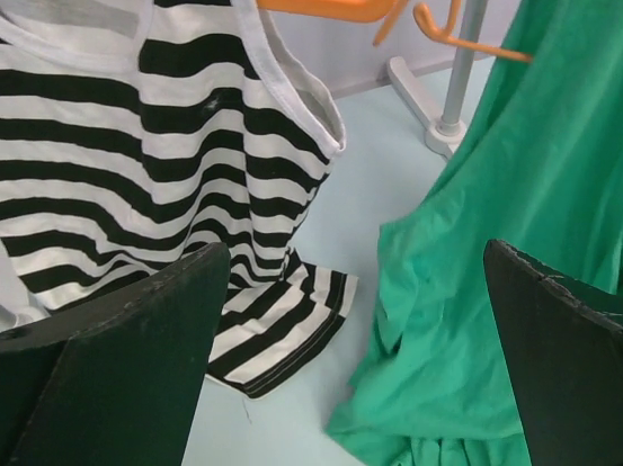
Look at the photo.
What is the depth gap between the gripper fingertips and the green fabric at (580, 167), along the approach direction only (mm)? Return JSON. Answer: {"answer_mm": 126}
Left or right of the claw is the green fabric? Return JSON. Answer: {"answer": "right"}
